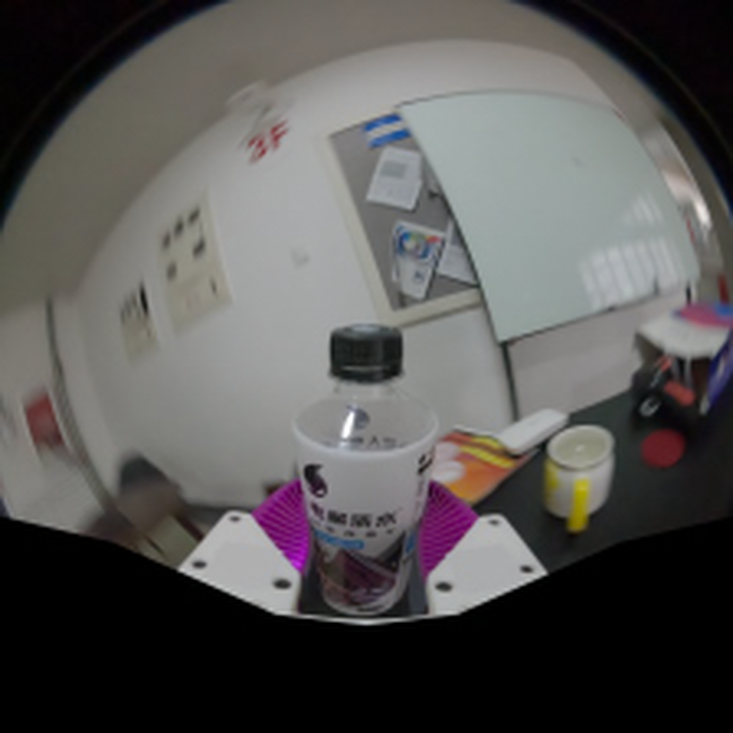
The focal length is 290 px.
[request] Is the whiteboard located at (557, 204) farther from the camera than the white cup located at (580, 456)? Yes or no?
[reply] Yes.
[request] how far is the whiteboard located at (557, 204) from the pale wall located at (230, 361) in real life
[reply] Around 64.4 in.
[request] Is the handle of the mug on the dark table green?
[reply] No, the mug's handle is yellow.
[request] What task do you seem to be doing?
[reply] Picking up or moving a bottle
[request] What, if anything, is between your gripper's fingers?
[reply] A clear bottle with a black cap
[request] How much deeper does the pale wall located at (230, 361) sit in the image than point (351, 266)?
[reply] My estimate is 10.0 in.
